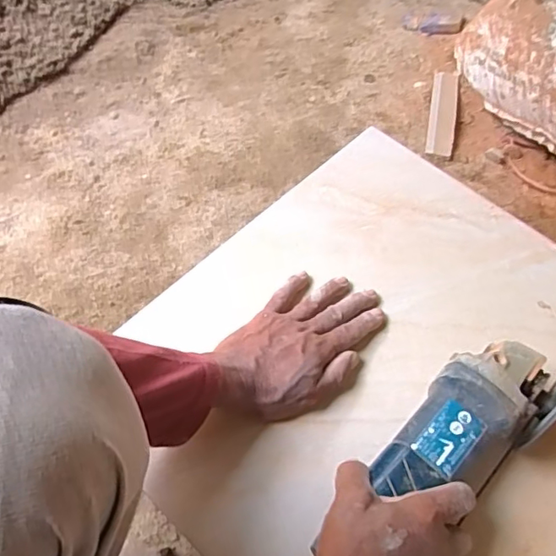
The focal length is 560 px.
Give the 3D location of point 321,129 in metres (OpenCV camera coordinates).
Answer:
(0.066, -0.224, 0.850)

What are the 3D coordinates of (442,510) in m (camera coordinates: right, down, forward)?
(0.116, 0.164, 0.397)

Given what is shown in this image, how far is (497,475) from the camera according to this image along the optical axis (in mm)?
502

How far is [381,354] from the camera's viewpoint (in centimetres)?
56.1

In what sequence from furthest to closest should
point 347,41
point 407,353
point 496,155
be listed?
point 347,41
point 496,155
point 407,353

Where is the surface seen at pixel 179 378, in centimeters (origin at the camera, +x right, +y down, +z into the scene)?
(-7.4, 7.6, 42.5)

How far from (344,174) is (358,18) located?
0.512m

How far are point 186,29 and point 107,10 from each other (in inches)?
5.37

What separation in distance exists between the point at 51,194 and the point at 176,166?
0.559 ft

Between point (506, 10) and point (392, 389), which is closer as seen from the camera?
point (392, 389)

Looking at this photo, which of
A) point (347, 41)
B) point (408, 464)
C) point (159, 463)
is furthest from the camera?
point (347, 41)

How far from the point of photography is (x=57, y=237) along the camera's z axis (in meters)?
0.703

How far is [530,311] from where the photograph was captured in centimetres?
59.9

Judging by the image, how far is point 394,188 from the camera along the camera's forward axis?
2.232ft

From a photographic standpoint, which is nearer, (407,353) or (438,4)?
(407,353)

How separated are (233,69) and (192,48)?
88 millimetres

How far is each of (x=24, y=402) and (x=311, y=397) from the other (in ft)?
1.153

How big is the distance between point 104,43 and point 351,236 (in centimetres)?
59.4

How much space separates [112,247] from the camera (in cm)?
70.2

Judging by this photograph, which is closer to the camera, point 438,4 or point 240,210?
point 240,210

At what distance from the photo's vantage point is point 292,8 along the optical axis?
3.507ft

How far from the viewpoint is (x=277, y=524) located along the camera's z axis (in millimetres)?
469

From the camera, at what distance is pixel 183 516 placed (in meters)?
0.478
